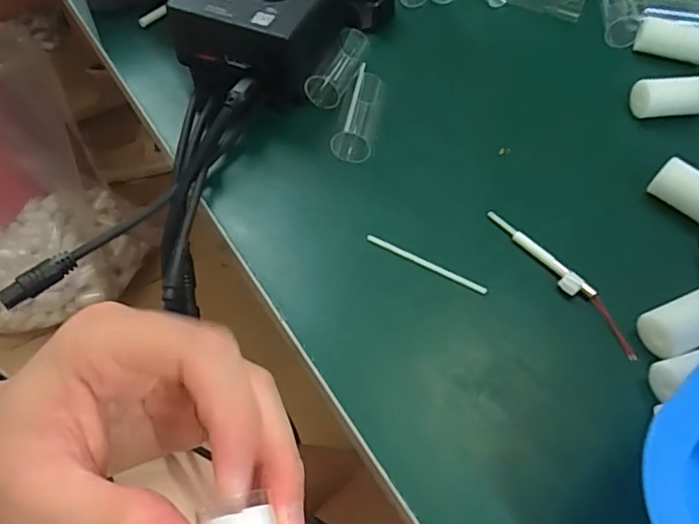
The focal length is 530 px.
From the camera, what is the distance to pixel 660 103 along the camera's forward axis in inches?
11.75

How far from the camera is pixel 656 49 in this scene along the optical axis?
0.338 metres

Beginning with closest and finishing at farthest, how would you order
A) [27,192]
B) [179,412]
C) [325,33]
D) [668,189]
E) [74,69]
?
[179,412] < [668,189] < [325,33] < [27,192] < [74,69]

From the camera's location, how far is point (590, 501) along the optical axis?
0.198 meters

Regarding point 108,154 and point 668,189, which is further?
point 108,154

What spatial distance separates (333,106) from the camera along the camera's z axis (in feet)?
1.004

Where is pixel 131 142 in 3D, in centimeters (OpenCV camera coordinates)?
(-50.6, -27.8, 124.2)

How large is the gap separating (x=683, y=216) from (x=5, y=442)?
0.300 meters

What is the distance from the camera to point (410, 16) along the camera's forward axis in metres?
0.366

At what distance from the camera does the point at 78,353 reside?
15.4 cm

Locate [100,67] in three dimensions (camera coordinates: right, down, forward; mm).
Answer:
(-556, -435, 1194)

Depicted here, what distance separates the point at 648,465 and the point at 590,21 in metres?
0.310

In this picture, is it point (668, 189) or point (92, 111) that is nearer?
point (668, 189)

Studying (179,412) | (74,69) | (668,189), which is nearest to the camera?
(179,412)

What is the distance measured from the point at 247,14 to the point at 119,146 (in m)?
1.108

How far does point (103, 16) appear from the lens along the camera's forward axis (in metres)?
0.353

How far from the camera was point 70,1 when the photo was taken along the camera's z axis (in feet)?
1.170

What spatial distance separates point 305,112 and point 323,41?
40 millimetres

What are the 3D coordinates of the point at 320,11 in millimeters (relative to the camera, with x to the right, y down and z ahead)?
(-16, -137, 292)

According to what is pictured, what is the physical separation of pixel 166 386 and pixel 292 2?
8.25 inches

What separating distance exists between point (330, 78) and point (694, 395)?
23.3cm

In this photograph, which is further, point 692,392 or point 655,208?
point 655,208

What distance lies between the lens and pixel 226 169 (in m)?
0.281
